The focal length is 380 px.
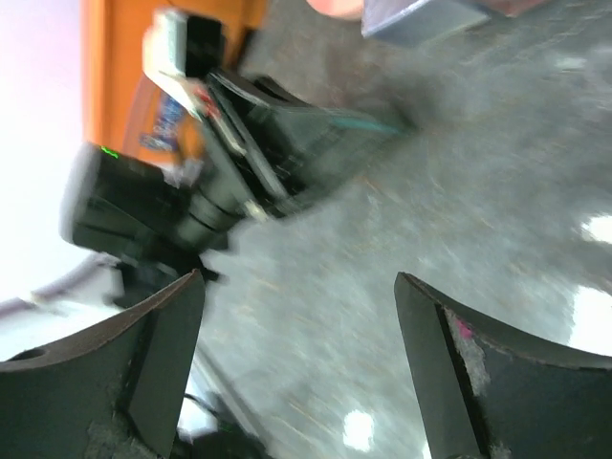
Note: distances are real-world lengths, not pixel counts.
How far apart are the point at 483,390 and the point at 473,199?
5.68 inches

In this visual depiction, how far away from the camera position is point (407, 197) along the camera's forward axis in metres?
0.24

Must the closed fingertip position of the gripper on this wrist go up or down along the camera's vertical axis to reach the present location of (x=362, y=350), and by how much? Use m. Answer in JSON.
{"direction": "down", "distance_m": 0.073}

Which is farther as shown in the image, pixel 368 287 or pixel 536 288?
pixel 368 287

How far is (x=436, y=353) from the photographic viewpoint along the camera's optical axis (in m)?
0.10

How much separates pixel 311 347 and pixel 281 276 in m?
0.08

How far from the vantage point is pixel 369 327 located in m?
0.28

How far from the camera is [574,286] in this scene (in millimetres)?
162

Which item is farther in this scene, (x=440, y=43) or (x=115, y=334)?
(x=440, y=43)

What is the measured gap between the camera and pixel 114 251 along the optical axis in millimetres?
272

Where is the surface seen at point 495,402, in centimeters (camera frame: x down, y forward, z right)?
(3.4, 7.3, 3.8)

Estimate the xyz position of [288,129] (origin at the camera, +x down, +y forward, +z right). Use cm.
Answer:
(-6.1, 22.6, -1.0)

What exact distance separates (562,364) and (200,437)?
537mm

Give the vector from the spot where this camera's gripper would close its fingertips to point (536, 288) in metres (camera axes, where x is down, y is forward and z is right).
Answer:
(0.007, 0.027, 0.112)

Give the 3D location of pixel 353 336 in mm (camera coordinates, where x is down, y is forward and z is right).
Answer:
(85, 299, 39)

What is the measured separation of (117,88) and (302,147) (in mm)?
305

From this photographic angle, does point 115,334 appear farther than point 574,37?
No

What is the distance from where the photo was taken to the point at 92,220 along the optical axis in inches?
9.74

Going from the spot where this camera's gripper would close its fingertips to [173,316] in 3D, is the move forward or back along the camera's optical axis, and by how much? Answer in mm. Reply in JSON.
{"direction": "back", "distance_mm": 36}

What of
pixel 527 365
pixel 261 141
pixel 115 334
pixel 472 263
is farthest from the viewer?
pixel 261 141

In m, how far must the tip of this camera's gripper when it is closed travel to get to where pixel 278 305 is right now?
0.27

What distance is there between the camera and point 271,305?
42.8 centimetres

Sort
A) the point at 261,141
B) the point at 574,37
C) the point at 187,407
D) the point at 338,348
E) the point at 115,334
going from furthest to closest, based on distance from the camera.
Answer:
1. the point at 187,407
2. the point at 338,348
3. the point at 261,141
4. the point at 574,37
5. the point at 115,334

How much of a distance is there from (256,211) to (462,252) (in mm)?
120

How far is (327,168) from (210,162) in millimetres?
80

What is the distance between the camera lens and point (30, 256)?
0.63m

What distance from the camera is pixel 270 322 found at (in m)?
0.43
